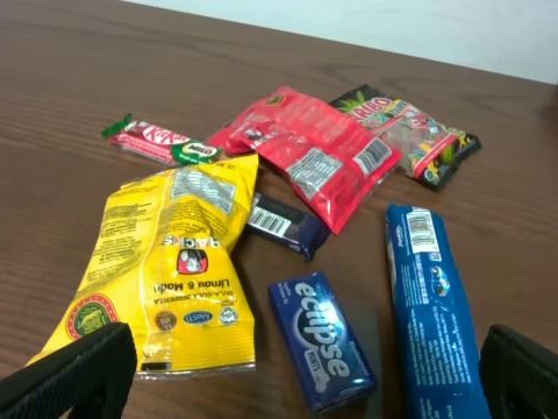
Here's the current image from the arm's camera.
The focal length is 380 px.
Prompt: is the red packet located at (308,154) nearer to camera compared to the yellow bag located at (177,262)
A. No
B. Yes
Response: A. No

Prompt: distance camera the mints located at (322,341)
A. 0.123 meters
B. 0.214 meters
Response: B. 0.214 meters

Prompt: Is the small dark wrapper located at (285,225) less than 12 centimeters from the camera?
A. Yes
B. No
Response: B. No

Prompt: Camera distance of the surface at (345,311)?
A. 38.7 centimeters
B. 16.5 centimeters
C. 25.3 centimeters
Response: C. 25.3 centimeters

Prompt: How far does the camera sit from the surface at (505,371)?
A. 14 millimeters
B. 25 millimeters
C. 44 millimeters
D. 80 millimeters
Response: D. 80 millimeters

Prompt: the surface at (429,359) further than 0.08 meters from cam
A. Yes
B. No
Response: A. Yes

